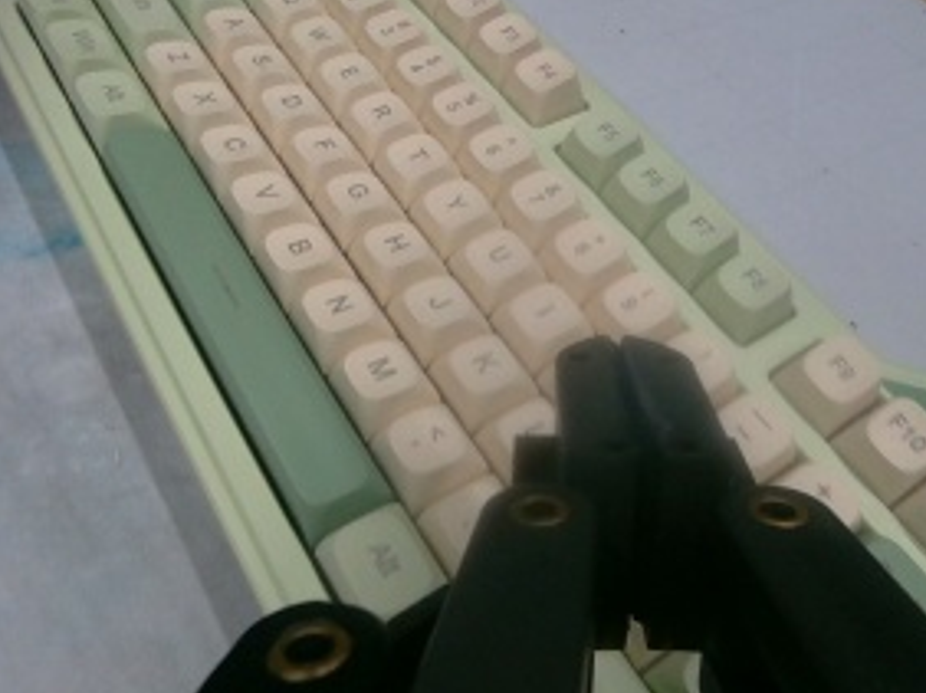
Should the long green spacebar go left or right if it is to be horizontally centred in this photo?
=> right
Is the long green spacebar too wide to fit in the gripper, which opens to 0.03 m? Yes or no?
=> no
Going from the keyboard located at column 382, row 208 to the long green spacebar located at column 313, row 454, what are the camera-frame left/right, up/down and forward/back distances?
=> left: 0.004 m / down: 0.055 m / back: 0.036 m
